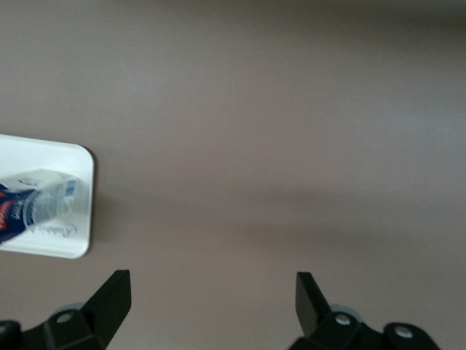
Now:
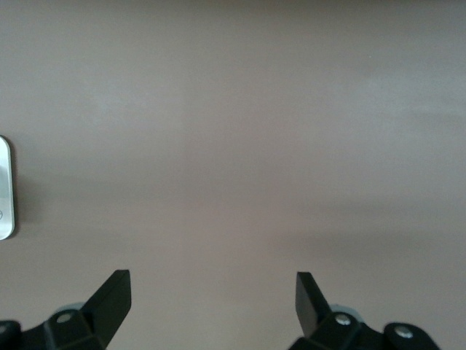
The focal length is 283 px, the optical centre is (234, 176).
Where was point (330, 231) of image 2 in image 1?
[416, 276]
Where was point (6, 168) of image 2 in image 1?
[88, 183]
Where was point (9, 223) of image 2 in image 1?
[83, 240]
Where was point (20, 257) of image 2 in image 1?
[90, 275]
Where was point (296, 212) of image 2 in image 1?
[386, 254]
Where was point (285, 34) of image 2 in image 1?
[402, 72]
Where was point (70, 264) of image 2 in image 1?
[142, 287]
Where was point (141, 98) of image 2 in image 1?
[242, 122]
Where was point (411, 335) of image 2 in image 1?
on the gripper
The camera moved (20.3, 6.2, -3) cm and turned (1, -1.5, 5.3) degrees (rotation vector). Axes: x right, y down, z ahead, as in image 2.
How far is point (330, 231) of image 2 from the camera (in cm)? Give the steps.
Match in image 1: (416, 276)
Lens distortion: small
Corrected for the turn = (416, 276) rotated by (-1, 1.5, -5.3) degrees = (437, 265)
Shift in x = 437 - 330 = 107 px
Pixels from centre = 437 - 234 = 203 px
Depth = (focal length * move right - pixels from centre * move ahead) / shift = (283 * 20.3 - 203 * (-3)) / 107 = (5744.9 - (-609)) / 107 = 6353.9 / 107 = 59.4 cm
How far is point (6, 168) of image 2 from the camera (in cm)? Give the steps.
Match in image 1: (88, 183)
Lens distortion: small
Corrected for the turn = (88, 183) rotated by (-1, 1.5, -5.3) degrees = (99, 201)
Shift in x = 99 - 6 = 93 px
Pixels from centre = 99 - 234 = -135 px
Depth = (focal length * move right - pixels from centre * move ahead) / shift = (283 * 20.3 - (-135) * (-3)) / 93 = (5744.9 - 405) / 93 = 5339.9 / 93 = 57.4 cm
